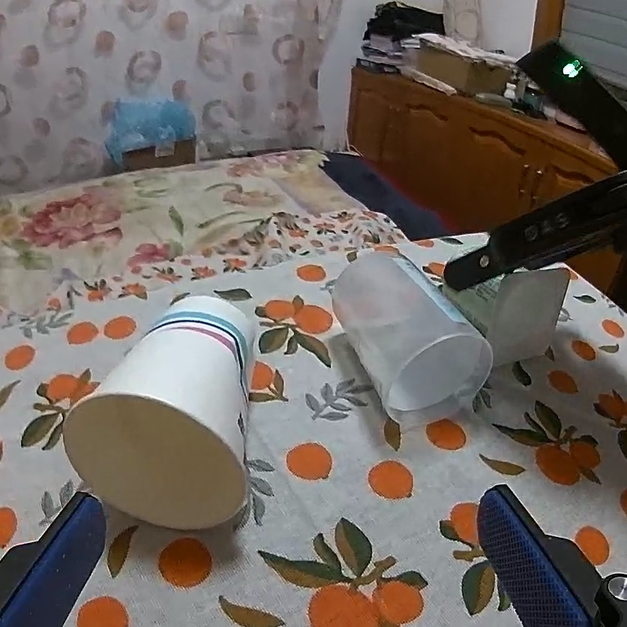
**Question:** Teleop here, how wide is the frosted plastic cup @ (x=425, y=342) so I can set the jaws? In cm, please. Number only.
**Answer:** 5.1

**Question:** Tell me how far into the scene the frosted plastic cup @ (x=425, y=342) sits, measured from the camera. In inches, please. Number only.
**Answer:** 7.6

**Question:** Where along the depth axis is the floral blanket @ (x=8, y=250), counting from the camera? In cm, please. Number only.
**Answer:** 87.3

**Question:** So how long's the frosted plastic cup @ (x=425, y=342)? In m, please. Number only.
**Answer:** 0.099

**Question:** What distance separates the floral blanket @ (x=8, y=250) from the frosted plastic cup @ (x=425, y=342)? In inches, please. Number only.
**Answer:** 39.5

